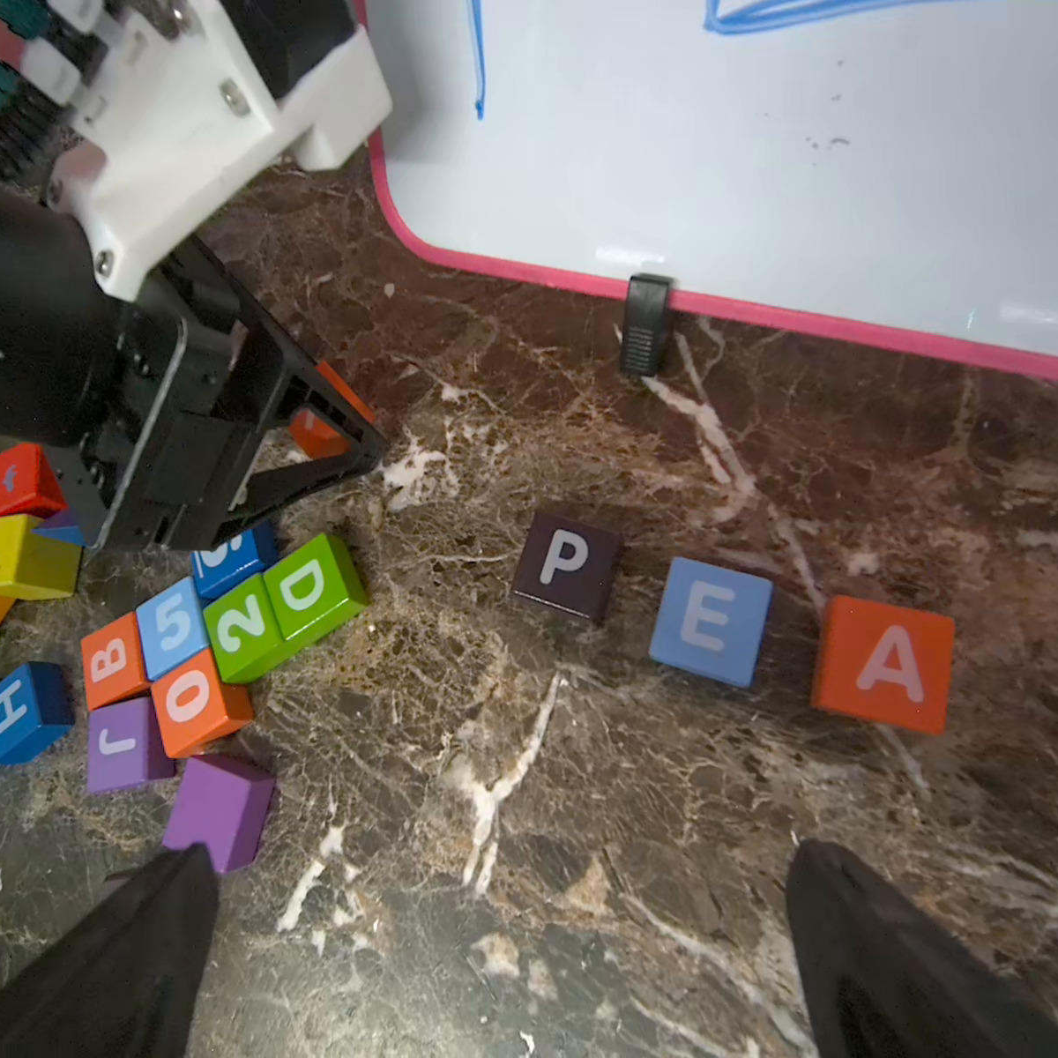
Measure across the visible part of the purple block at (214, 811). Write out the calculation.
Physical span ≈ 3.3 cm
Edge pixels: (175, 800), (262, 826)
Span in the image = √((262 − 175)² + (826 − 800)²) = 91 px
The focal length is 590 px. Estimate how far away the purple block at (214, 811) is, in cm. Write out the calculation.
Depth = focal length × physical span ÷ span in the image = 590 × 3.3 ÷ 91 = 21.4 cm
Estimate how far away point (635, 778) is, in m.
0.188
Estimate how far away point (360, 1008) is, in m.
0.196
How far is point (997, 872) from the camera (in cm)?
15.6
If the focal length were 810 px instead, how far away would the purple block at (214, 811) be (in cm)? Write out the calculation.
Depth = focal length × physical span ÷ span in the image = 810 × 3.3 ÷ 91 = 29.4 cm
